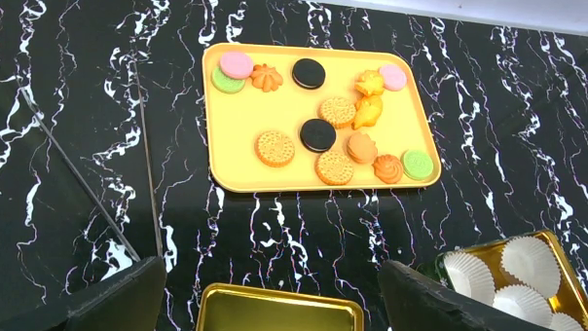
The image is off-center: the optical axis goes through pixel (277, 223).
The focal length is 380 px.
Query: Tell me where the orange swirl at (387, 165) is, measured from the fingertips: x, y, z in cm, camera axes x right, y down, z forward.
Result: (14.4, -9.3, 33.9)
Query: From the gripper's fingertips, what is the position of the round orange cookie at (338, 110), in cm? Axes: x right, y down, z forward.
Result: (8.2, -16.9, 35.3)
